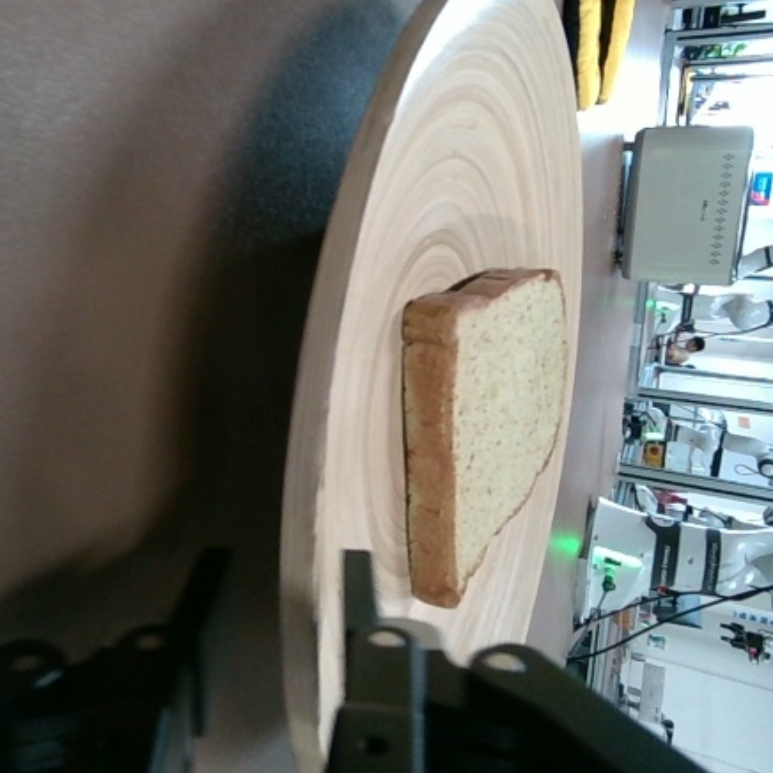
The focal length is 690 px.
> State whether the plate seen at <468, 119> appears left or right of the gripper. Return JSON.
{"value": "right"}
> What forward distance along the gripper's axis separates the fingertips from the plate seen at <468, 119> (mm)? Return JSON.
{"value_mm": 90}
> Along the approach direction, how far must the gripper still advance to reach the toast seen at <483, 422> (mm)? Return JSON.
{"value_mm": 107}
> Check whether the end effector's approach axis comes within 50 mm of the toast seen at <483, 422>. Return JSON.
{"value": false}
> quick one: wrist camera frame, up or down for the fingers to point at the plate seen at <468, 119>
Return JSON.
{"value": "up"}
